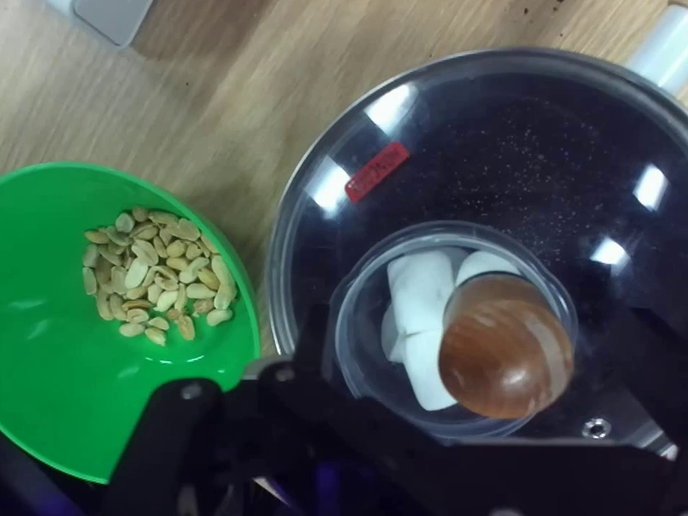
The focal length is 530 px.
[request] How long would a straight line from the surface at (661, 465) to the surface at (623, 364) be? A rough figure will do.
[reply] 3 inches.
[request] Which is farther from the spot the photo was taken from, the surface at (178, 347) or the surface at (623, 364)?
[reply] The surface at (178, 347).
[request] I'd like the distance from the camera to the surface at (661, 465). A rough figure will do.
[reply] 3 inches.
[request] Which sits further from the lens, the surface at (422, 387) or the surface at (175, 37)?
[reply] The surface at (175, 37).
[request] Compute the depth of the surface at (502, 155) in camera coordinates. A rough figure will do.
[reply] 6 inches.
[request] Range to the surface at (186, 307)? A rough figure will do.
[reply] 11 inches.
